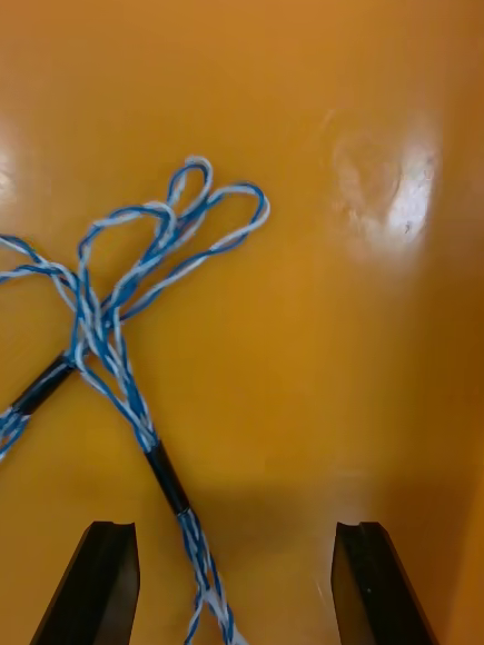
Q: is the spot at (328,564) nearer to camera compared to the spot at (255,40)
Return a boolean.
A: false
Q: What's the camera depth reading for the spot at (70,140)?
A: 102 mm.
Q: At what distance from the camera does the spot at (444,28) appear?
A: Roughly 106 mm.
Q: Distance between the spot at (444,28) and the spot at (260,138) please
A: They're about 52 mm apart.
